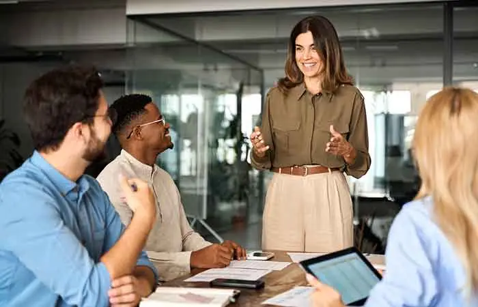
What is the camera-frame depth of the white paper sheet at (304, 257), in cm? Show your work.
Opposite edges: (287, 253), (326, 253)
Real span across the line of sight: about 15.4 cm
Span in the image = 326 - 287 = 39 px
Focal length: about 720 px
Depth = focal length * real span / span in the image = 720 * 15.4 / 39 = 284.3 cm
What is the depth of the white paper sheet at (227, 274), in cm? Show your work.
Opposite edges: (193, 275), (269, 272)
Real span across the line of sight: about 25.1 cm
Span in the image = sqrt((269 - 193)^2 + (275 - 272)^2) = 76 px
Depth = focal length * real span / span in the image = 720 * 25.1 / 76 = 237.8 cm
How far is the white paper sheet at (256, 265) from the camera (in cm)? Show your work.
Opposite edges: (230, 263), (287, 266)
Real span across the line of sight: about 20.5 cm
Span in the image = sqrt((287 - 230)^2 + (266 - 263)^2) = 57 px
Depth = focal length * real span / span in the image = 720 * 20.5 / 57 = 258.9 cm
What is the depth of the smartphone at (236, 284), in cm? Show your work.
Opposite edges: (209, 282), (264, 284)
Real span across the line of sight: about 16.7 cm
Span in the image = sqrt((264 - 209)^2 + (284 - 282)^2) = 55 px
Depth = focal length * real span / span in the image = 720 * 16.7 / 55 = 218.6 cm
